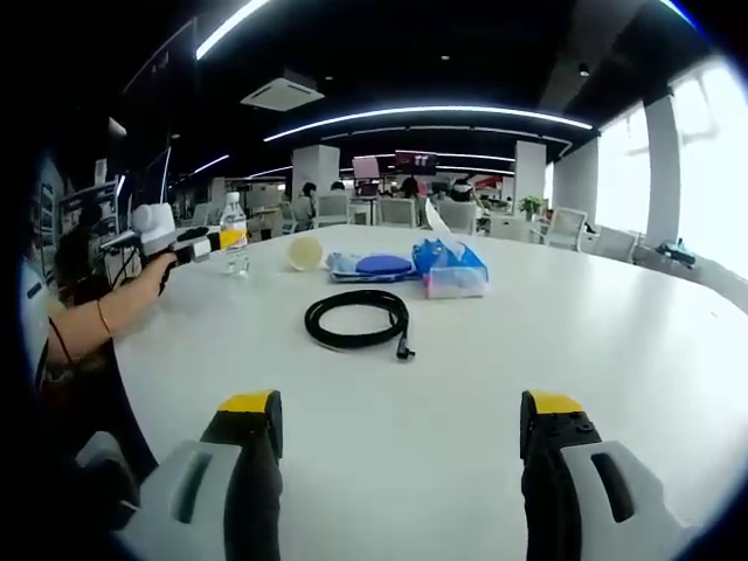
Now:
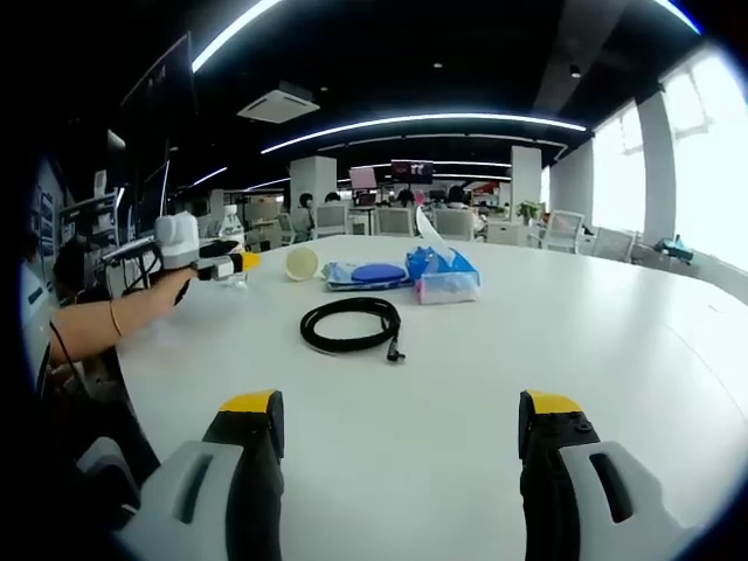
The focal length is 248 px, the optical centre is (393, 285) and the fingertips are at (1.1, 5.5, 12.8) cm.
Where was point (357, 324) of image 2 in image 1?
[364, 318]
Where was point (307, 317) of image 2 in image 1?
[312, 309]
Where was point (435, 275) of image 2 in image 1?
[444, 269]
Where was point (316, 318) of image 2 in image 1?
[321, 311]
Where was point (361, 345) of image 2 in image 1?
[368, 341]
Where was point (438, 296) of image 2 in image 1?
[446, 290]
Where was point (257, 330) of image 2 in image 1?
[259, 322]
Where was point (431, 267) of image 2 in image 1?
[440, 260]
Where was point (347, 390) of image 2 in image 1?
[355, 389]
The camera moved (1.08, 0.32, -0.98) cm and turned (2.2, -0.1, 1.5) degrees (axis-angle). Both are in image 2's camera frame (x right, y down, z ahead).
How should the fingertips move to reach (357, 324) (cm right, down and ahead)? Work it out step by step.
Same point in image 1: (364, 318)
Lens distortion: small
With the camera's turn undone = (364, 318) rotated by (-2.2, 0.1, -1.5) degrees = (365, 328)
Shift in x = 365 - 357 = 8 px, too small to triangulate
Depth by eye ~ 31.9 cm
Right of the camera = (x - centre x) * depth / focal length = (357 - 393) * 31.9 / 248 = -4.6 cm
Down from the camera = (y - centre y) * depth / focal length = (324 - 285) * 31.9 / 248 = 5.0 cm
Offset = (right, down, depth) - fingertips = (-4.6, 5.0, 31.9) - (1.1, 5.5, 12.8) = (-5.7, -0.5, 19.1) cm
Is that point where the fingertips would close? no
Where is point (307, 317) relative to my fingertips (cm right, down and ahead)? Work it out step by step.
Same point in image 1: (312, 309)
Lens distortion: small
With the camera's turn undone = (312, 309) rotated by (-2.2, 0.1, -1.5) degrees = (313, 321)
Shift in x = 313 - 307 = 6 px, too small to triangulate
Depth by eye ~ 31.6 cm
Right of the camera ~ -11.4 cm
Down from the camera ~ 4.3 cm
Offset = (right, down, depth) - fingertips = (-11.4, 4.3, 31.6) - (1.1, 5.5, 12.8) = (-12.5, -1.2, 18.8) cm
Is that point where the fingertips would close? no
